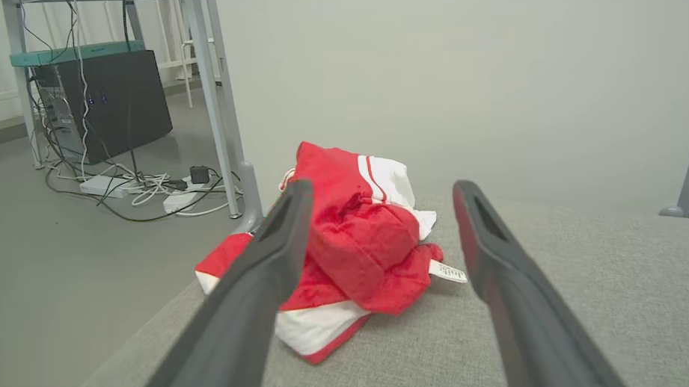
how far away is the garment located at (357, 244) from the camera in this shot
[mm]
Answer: 252 millimeters
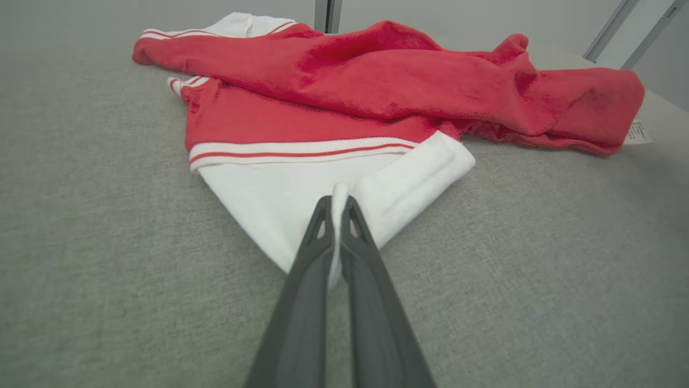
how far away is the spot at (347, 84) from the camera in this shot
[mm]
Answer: 198 millimeters
